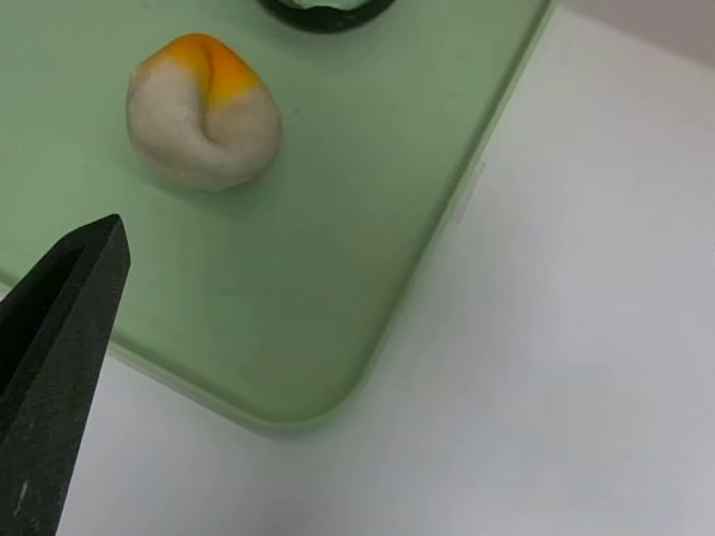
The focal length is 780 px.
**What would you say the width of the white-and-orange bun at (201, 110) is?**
Around 0.059 m.

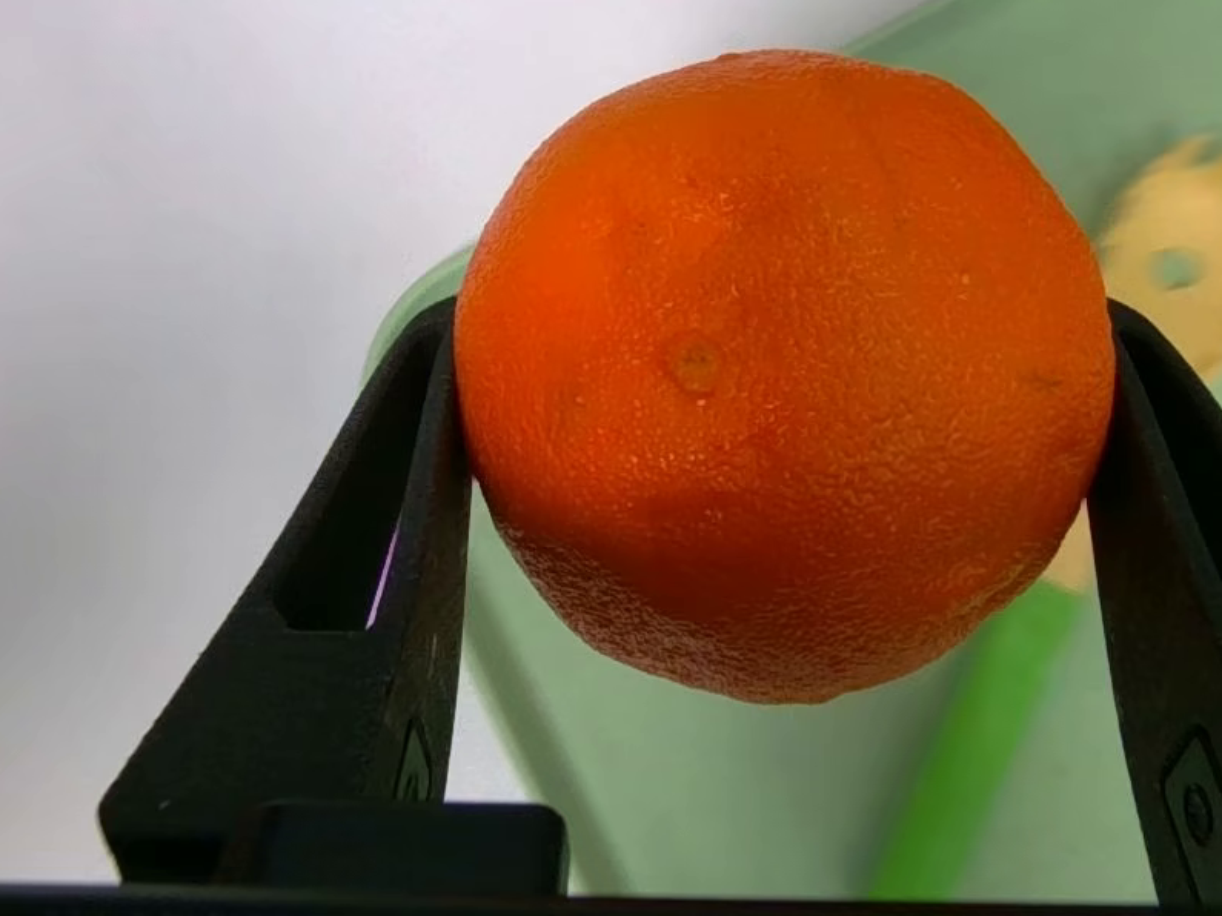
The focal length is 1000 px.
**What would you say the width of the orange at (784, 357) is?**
Around 0.062 m.

